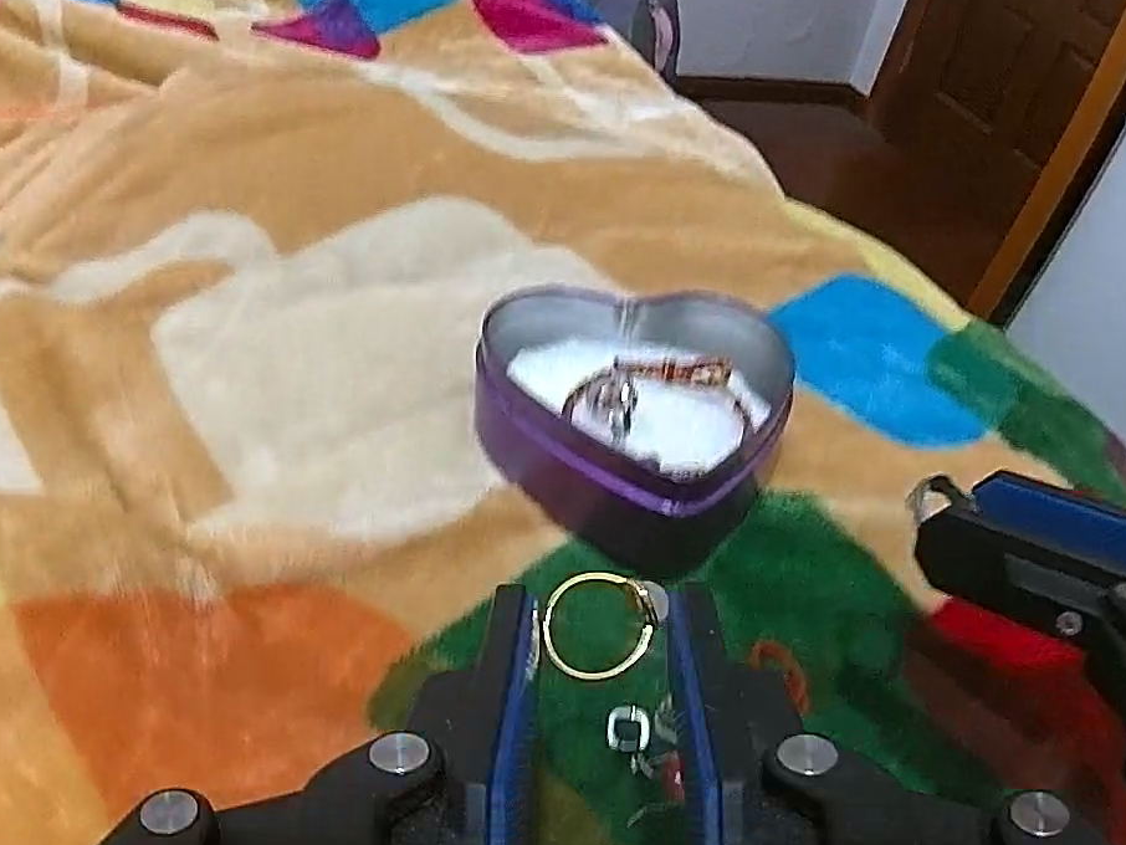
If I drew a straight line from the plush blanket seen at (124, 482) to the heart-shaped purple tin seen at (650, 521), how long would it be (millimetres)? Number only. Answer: 157
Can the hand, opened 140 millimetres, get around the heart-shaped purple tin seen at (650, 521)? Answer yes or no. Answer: Yes
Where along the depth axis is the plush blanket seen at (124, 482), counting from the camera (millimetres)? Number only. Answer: 198
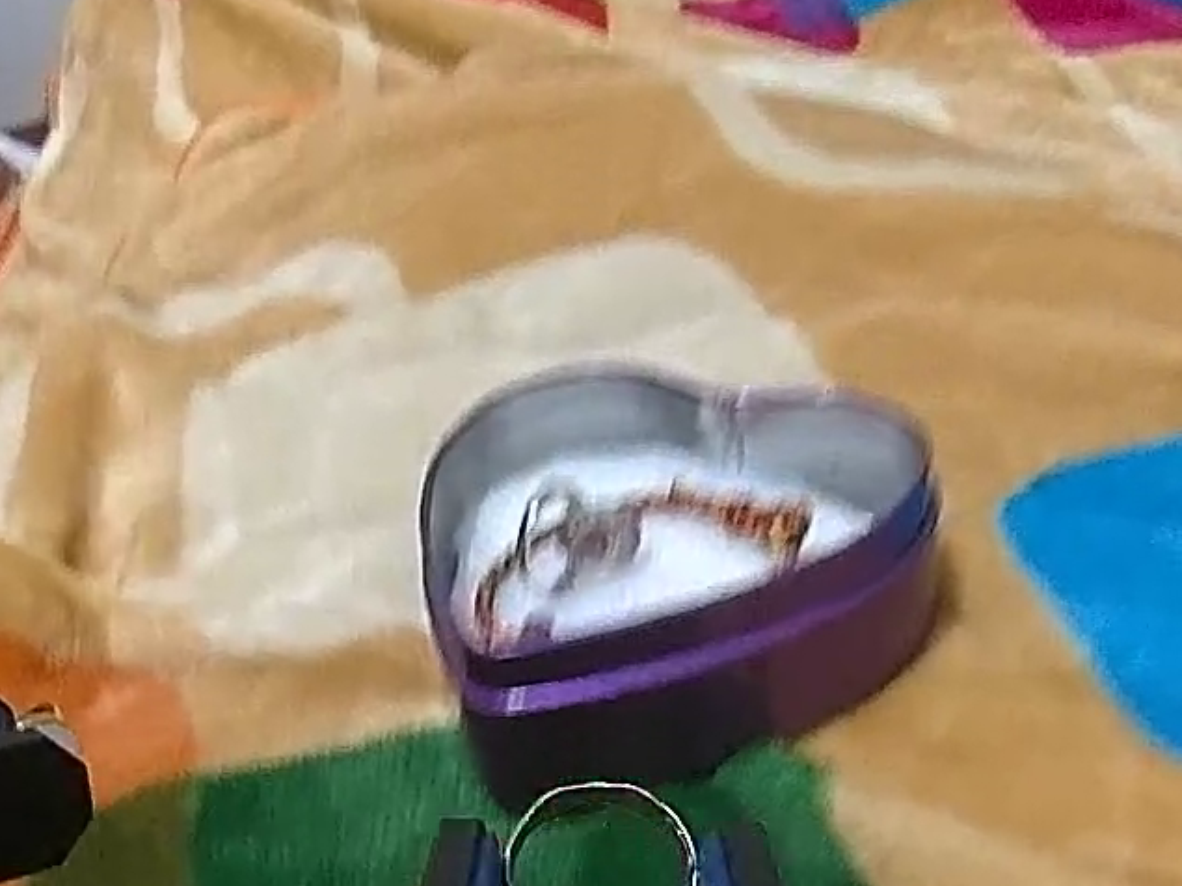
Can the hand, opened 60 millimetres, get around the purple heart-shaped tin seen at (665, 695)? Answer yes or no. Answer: No
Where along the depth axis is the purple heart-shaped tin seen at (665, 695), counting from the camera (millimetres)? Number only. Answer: 184
